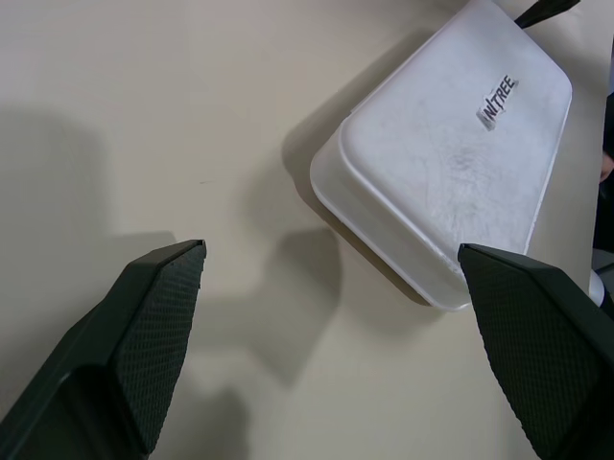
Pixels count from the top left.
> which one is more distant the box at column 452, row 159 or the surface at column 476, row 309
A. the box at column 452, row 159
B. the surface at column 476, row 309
A
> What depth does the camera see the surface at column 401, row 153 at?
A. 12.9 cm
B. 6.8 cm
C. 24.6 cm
A
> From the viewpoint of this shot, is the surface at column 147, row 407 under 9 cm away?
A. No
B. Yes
B
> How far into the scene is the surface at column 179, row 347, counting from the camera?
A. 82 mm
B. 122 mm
A
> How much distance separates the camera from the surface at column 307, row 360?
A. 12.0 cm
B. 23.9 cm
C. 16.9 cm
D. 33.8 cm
A
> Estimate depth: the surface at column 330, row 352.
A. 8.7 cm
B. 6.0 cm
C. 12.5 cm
C
